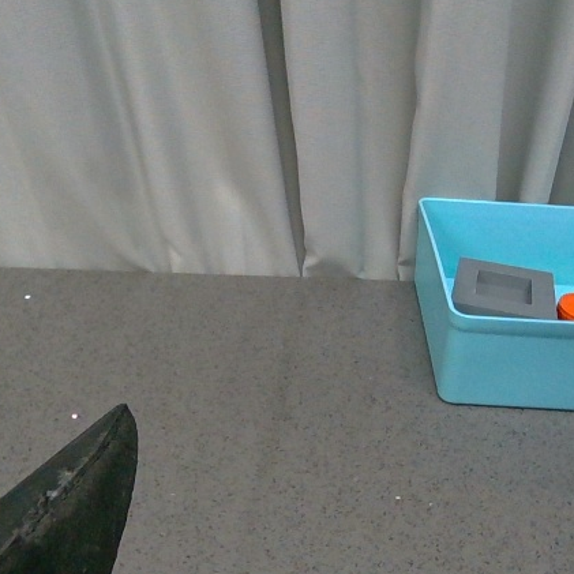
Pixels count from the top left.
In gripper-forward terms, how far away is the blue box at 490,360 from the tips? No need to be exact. 12 in
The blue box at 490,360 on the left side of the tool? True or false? false
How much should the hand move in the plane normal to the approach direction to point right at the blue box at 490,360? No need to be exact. right: 6 in, down: 7 in
